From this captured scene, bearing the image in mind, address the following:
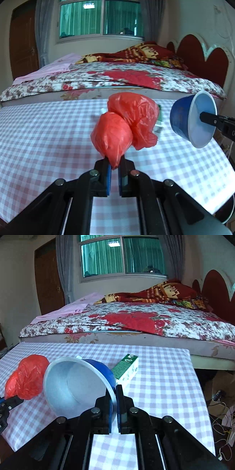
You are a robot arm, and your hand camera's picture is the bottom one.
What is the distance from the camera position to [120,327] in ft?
1.757

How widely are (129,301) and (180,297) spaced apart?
59.8 cm

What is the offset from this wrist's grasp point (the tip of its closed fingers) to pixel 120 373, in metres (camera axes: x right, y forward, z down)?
(0.011, 0.140, 0.005)

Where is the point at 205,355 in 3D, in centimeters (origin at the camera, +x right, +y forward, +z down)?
(50.4, 49.1, 0.5)

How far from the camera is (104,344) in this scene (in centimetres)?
50.8

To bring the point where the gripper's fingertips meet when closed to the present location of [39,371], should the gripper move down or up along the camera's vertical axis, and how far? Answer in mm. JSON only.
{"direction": "up", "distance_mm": 19}

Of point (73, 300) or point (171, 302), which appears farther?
point (73, 300)

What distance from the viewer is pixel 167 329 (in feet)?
1.599

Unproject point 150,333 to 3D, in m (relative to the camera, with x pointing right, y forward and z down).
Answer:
(0.157, 0.507, -0.091)

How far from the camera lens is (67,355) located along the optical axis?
45.3 centimetres

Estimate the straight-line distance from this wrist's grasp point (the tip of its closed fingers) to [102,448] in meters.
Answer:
0.145

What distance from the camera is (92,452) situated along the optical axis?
0.146 m

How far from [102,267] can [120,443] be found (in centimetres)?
225.7

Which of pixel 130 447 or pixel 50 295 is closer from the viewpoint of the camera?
pixel 130 447

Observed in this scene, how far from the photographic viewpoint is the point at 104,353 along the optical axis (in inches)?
17.53

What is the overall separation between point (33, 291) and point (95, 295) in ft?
6.067

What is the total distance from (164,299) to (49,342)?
1.256 meters

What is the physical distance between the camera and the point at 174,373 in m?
0.319

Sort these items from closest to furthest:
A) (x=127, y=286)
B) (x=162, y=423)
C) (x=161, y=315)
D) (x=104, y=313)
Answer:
(x=162, y=423)
(x=161, y=315)
(x=104, y=313)
(x=127, y=286)

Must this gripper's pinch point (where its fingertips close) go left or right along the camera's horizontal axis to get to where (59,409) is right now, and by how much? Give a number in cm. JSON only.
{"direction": "left", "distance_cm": 6.2}

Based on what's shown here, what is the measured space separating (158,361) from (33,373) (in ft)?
1.204

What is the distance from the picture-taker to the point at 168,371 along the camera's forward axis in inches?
12.83

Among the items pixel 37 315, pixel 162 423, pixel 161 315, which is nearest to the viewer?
pixel 162 423

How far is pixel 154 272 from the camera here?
1535 mm

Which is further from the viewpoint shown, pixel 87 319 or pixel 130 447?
pixel 87 319

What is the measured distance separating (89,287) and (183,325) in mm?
1849

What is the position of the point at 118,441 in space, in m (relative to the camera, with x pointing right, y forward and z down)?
(0.004, 0.167, 0.175)
